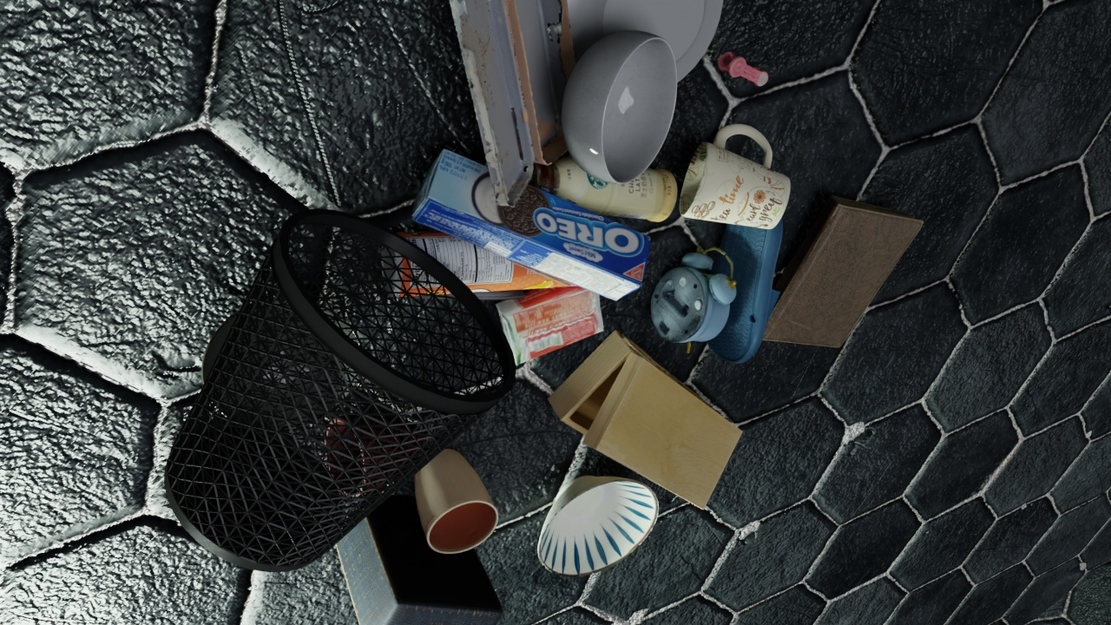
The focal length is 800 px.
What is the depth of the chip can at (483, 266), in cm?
80.6
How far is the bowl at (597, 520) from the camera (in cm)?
108.8
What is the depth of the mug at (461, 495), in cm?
94.9
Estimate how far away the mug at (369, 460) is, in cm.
88.5
